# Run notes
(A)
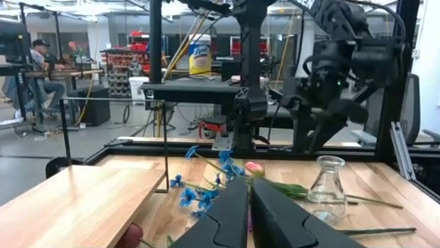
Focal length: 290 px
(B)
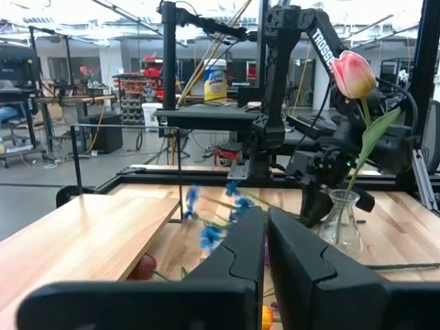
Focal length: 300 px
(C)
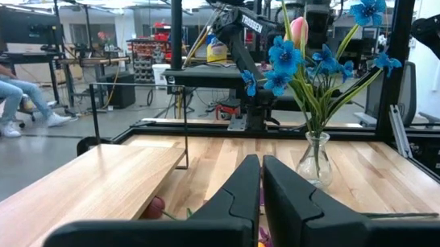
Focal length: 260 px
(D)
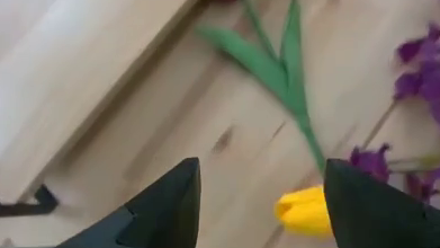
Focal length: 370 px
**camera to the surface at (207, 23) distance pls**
Approx. 0.30 m

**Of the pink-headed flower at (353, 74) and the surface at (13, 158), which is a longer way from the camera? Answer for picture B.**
The surface at (13, 158)

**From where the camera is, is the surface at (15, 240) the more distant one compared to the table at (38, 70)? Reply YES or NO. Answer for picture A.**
NO

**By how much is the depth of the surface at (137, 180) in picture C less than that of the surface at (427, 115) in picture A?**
3.15 m

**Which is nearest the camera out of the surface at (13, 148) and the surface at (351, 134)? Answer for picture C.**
The surface at (351, 134)

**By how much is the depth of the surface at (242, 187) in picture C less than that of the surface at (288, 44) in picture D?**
0.20 m

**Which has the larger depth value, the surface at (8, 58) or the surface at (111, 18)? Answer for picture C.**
The surface at (111, 18)

